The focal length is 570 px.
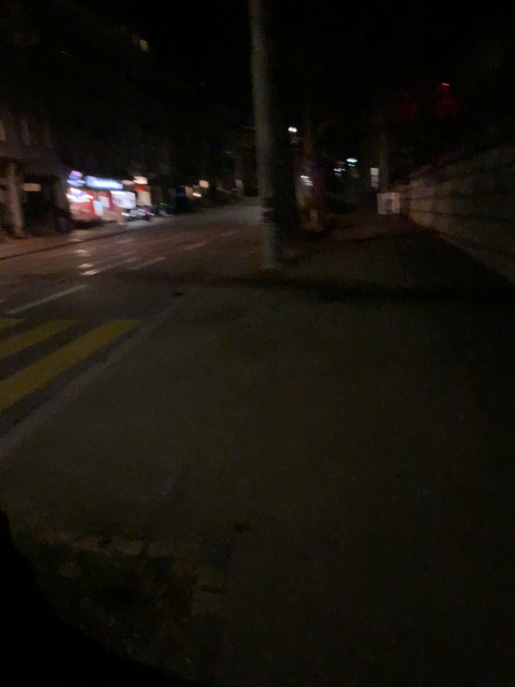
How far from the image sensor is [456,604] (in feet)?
6.75

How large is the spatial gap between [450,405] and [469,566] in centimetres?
186

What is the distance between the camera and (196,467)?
3.40 meters

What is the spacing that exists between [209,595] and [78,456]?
6.29 feet

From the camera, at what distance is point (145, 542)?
261 centimetres

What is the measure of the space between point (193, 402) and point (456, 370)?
2.17 meters

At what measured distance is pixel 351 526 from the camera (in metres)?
2.63

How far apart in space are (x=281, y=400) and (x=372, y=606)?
243 cm

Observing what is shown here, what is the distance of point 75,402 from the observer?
496 centimetres

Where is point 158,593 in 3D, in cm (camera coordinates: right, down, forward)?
(-39, 102, 228)

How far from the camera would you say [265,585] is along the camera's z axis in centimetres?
226

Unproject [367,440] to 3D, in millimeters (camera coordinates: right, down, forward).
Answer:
(689, 646, 3557)

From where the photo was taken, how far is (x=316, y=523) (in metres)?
2.68

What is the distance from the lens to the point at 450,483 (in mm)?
2906

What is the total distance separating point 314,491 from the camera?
9.80 ft

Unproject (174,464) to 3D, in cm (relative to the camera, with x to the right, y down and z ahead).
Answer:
(-50, 78, 347)

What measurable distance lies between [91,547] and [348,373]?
2925 mm

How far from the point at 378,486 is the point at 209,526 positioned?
90 centimetres
